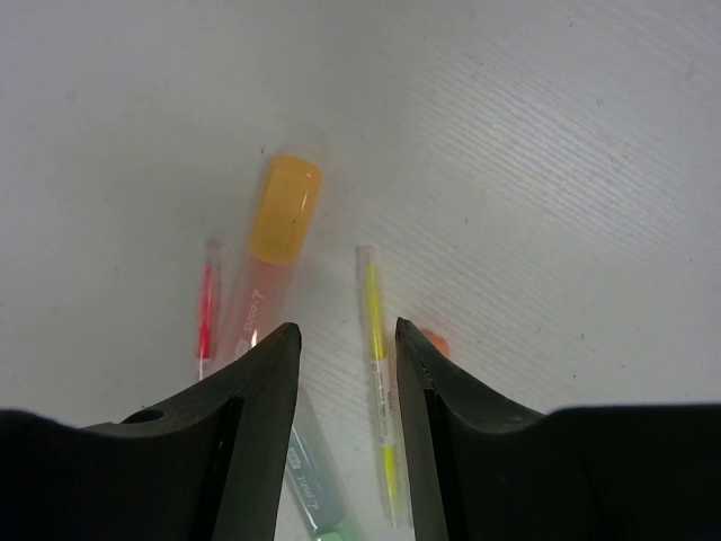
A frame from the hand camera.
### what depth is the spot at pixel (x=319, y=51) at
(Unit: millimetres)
188 mm.

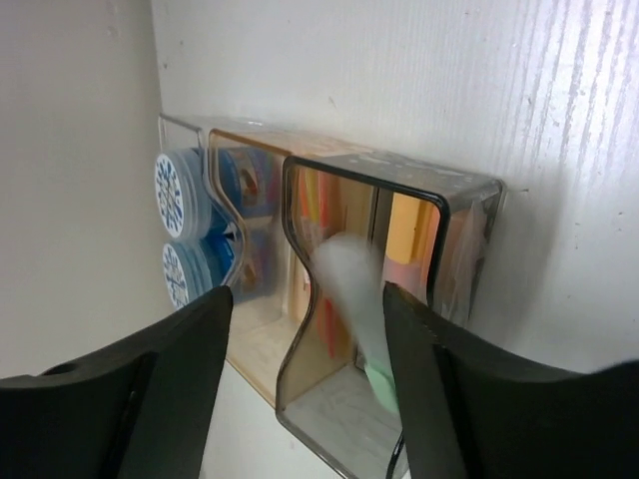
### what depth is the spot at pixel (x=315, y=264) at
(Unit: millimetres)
215 mm.

